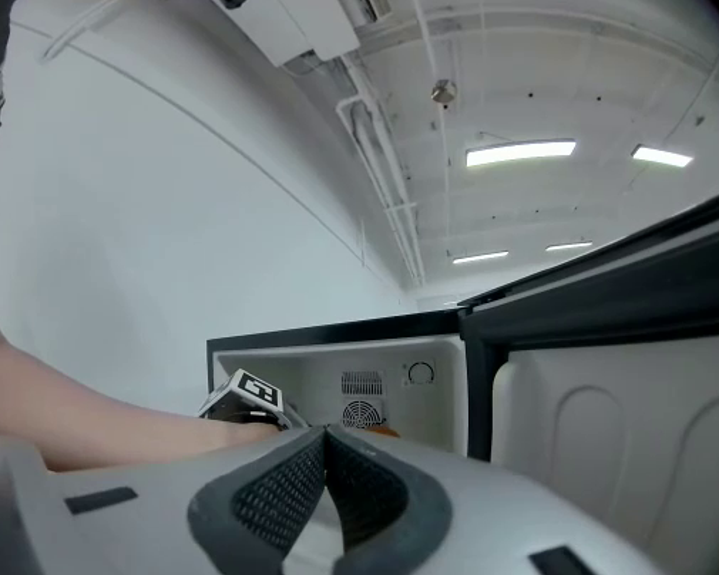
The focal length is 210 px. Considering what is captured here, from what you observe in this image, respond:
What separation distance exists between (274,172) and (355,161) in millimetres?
1619

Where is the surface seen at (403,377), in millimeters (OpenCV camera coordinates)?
(84, 164, 373)

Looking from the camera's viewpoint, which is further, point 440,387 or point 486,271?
point 486,271

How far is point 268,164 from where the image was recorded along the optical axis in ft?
3.323

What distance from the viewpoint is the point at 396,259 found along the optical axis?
12.733 ft

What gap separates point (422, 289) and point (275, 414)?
471.6cm

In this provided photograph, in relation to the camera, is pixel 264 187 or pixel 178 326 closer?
pixel 178 326

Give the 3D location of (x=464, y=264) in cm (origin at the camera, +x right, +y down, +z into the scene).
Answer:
(226.9, -53.5, 451.2)

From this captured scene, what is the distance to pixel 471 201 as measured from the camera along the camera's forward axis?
3309 millimetres

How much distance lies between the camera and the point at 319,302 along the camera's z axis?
1281mm

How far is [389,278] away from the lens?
3.455 metres

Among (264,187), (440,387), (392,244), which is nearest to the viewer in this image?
(440,387)

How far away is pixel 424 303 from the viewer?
460.1cm

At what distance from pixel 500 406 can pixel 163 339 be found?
0.674 m

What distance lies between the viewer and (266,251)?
35.70 inches

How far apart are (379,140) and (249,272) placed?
1.469 metres

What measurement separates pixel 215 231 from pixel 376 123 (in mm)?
1411

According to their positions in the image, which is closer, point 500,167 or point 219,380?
point 219,380

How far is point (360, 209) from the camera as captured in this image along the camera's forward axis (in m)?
2.553

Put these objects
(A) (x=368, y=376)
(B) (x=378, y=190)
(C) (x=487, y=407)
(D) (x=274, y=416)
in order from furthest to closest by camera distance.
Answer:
(B) (x=378, y=190) → (A) (x=368, y=376) → (D) (x=274, y=416) → (C) (x=487, y=407)

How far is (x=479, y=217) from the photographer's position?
12.017 ft

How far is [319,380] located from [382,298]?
248.8 centimetres

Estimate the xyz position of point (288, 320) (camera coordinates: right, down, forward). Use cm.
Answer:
(-33.2, 15.4, 95.8)
